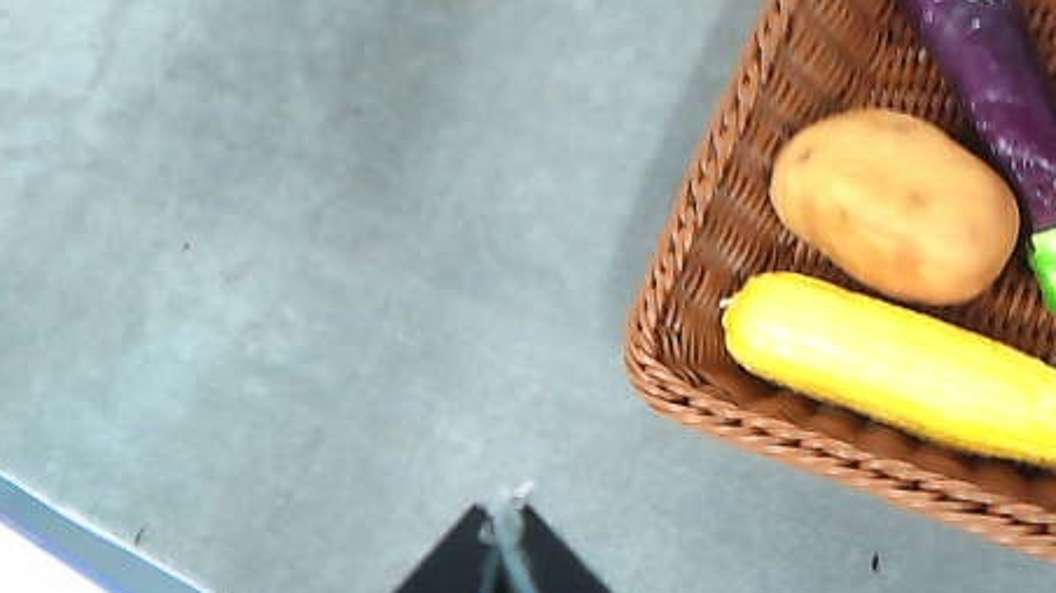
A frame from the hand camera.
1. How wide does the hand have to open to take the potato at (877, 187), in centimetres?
5.7 centimetres, roughly.
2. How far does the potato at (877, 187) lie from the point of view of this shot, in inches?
Approximately 14.5 inches.
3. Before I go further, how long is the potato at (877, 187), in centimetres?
Looks like 8.6 centimetres.
